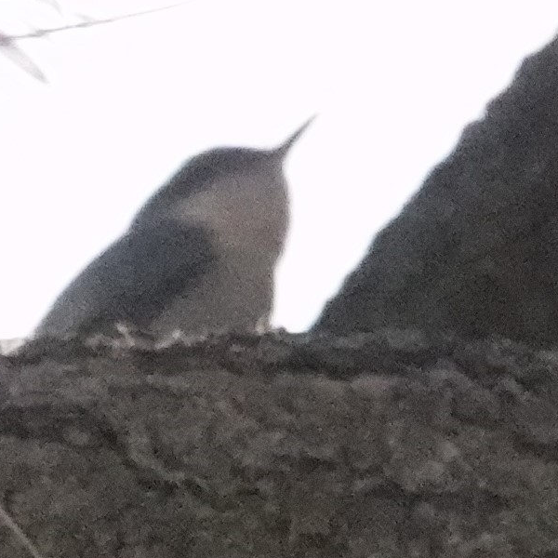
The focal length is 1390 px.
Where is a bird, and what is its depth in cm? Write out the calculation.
Pixel: (190, 252)
Opposite edges: (36, 336), (312, 118)
Size in the image = sqrt((312 - 36)^2 + (336 - 118)^2) = 352 px
True size: about 9.3 cm
Depth = focal length * true size / size in the image = 1390 * 9.3 / 352 = 36.7 cm
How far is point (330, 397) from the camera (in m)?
0.264
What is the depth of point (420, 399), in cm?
26.4
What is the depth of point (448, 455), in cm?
25.8
